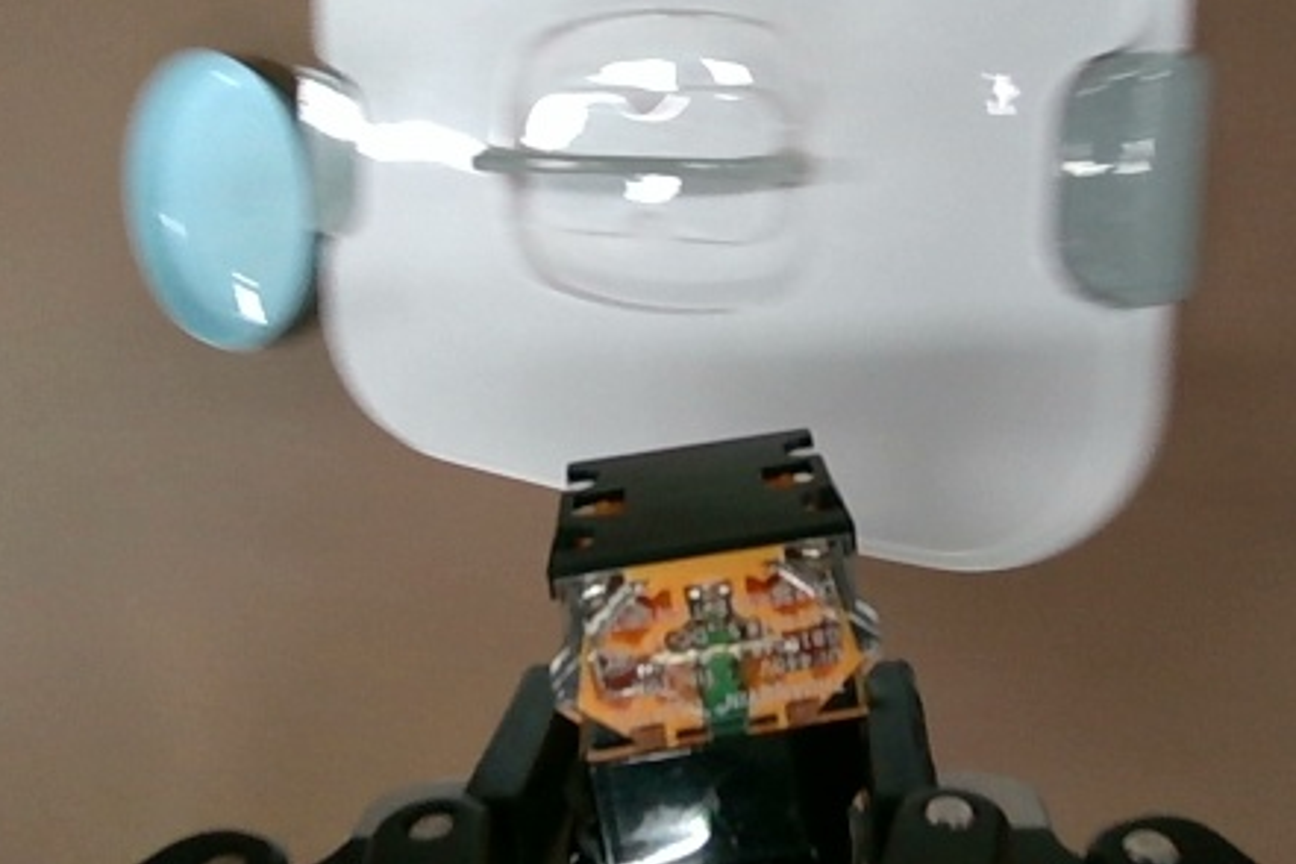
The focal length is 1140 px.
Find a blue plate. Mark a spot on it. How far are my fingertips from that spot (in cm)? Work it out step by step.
Where the fingertips would meet: at (716, 721), depth ~ 16.4 cm
Blue plate: at (218, 183), depth ~ 71.5 cm
Ahead = object depth - fingertip depth = 71.5 - 16.4 = 55.1 cm
Right of the fingertips ~ -35.1 cm
Down from the fingertips ~ -13.8 cm
Distance = sqrt(ahead**2 + right**2 + down**2) = sqrt(55.1**2 + (-35.1)**2 + (-13.8)**2) = 66.8 cm
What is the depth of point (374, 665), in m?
0.708
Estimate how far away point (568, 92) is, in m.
0.389
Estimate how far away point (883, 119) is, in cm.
33.3
